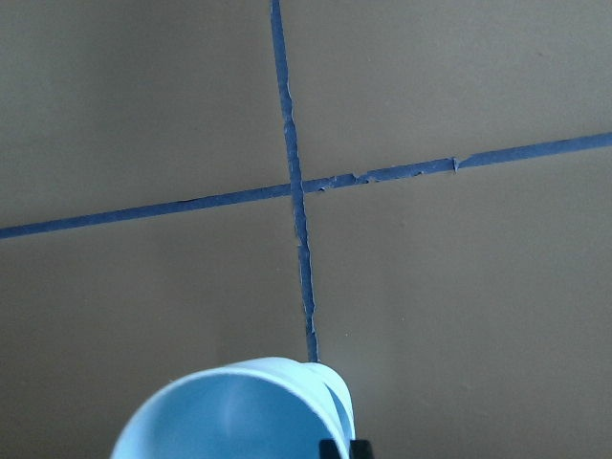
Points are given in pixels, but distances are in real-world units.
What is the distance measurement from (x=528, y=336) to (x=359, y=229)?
14.4cm

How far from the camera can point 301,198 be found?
1.181 ft

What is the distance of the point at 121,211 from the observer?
1.276ft

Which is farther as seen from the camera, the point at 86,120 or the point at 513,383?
the point at 86,120

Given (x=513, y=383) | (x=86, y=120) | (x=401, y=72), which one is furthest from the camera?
(x=86, y=120)

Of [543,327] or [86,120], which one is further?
[86,120]

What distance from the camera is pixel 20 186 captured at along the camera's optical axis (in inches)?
16.29

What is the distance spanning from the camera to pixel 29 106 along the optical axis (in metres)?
0.424

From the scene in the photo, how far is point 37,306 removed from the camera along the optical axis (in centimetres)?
39.3

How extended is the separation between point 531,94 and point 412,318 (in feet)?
0.636

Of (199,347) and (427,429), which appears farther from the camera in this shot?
(199,347)

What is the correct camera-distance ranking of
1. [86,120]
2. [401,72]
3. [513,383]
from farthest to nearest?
1. [86,120]
2. [401,72]
3. [513,383]

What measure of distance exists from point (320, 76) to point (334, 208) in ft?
0.372

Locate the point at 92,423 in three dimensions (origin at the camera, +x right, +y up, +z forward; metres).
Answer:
(-0.180, -0.163, 0.368)

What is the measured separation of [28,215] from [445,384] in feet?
1.277

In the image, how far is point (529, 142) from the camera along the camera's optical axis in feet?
1.092

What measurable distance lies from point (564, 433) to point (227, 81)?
376 millimetres

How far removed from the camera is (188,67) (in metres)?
0.396

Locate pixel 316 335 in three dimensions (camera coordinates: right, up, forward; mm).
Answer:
(8, -83, 344)

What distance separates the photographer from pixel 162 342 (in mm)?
366

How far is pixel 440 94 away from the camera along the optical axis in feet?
1.149

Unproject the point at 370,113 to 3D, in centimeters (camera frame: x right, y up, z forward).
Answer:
(5.1, 9.3, 35.9)

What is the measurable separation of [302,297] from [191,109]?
192mm
